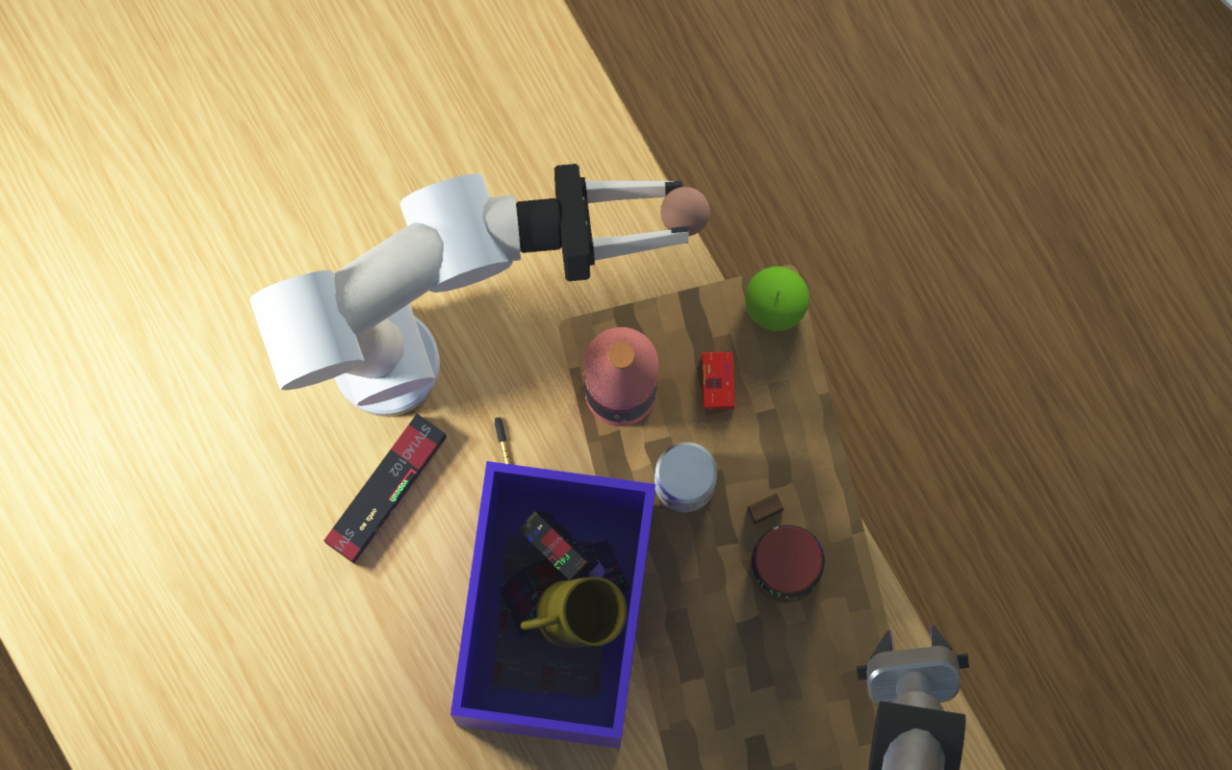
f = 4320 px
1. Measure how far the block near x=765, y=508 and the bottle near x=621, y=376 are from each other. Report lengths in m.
About 0.33 m.
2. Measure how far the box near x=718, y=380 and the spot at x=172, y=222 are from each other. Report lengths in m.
About 0.70 m.
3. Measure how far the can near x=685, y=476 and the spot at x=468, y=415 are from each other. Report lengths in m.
About 0.30 m.
